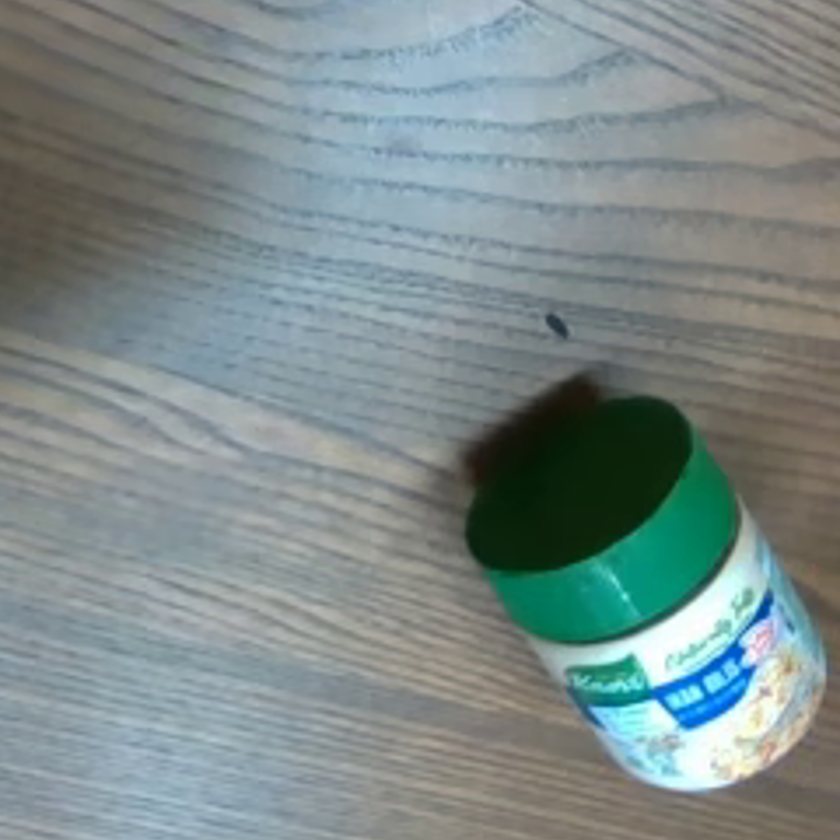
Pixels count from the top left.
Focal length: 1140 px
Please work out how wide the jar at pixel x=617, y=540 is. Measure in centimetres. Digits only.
6
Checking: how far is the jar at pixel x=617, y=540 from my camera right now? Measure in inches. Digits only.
10
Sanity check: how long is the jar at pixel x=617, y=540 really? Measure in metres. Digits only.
0.10
